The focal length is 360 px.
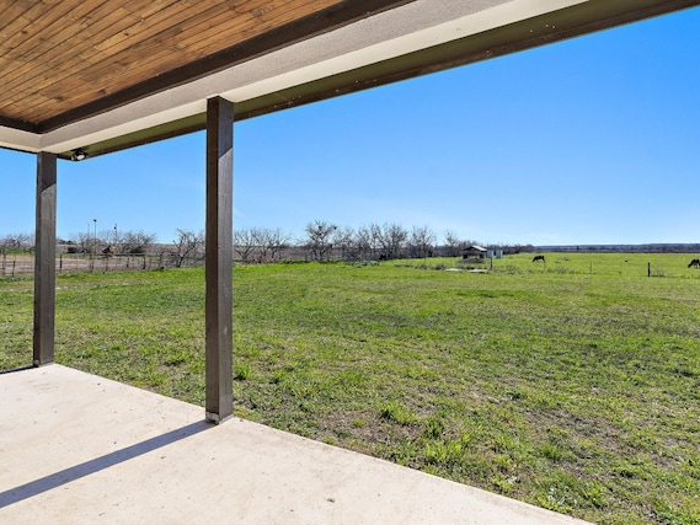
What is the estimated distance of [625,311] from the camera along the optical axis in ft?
21.2

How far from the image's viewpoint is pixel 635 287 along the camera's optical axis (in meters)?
10.0

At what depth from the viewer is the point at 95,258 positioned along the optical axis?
14.0 m

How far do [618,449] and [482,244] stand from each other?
24.4 metres

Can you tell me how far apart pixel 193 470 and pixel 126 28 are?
194 cm

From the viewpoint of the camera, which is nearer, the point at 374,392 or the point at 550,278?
the point at 374,392

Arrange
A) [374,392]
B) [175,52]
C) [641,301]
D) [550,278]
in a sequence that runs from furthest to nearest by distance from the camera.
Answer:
[550,278] → [641,301] → [374,392] → [175,52]

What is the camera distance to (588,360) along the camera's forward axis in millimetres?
3895

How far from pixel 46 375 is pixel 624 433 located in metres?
4.19

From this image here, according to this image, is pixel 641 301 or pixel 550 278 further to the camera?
pixel 550 278

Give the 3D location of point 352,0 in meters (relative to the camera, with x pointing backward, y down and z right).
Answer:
(-1.37, -0.99, 0.01)

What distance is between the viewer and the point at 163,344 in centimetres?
430

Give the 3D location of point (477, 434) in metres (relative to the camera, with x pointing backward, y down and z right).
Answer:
(-2.19, 1.06, 0.79)

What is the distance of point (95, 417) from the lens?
2.18 meters

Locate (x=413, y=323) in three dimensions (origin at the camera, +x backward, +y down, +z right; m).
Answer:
(-5.73, 0.98, 1.03)

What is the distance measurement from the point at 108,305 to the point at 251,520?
7008mm

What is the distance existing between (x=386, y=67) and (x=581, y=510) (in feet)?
7.02

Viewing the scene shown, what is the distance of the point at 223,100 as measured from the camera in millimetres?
2123

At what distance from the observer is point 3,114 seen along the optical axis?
2754 millimetres

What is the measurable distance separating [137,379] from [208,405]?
1.30m

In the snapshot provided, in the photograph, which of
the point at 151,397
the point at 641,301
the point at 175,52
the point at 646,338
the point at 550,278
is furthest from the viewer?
the point at 550,278

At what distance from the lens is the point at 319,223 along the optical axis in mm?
22101

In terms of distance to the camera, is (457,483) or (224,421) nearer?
(457,483)
